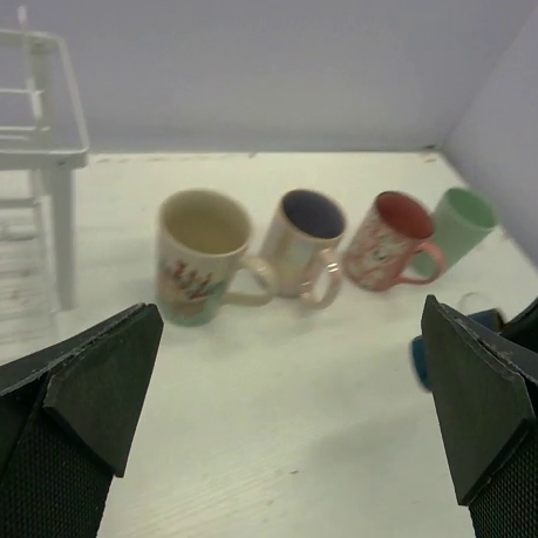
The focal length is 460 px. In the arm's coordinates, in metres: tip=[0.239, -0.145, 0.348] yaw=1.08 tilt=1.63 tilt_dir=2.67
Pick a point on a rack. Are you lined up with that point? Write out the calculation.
Rack: at (2, 152)
Spot straight below the gripper: below the picture
Offset right in the picture ≈ -0.162 m
Offset up in the picture ≈ 0.157 m
Picture right, in the arm's axes = (cos(yaw), sin(yaw)) = (cos(1.08), sin(1.08)) = (0.471, 0.882)
Picture up, in the arm's axes = (-sin(yaw), cos(yaw)) = (-0.882, 0.471)
Move = offset right × picture right + offset up × picture up = -0.162 × (0.471, 0.882) + 0.157 × (-0.882, 0.471) = (-0.215, -0.069) m
New position = tip + move = (0.239, -0.145) + (-0.215, -0.069) = (0.024, -0.214) m
Distance to move = √((-0.215)² + (-0.069)²) = 0.226 m
Lined up (within 0.02 m)? 0.226 ≥ 0.02, so no
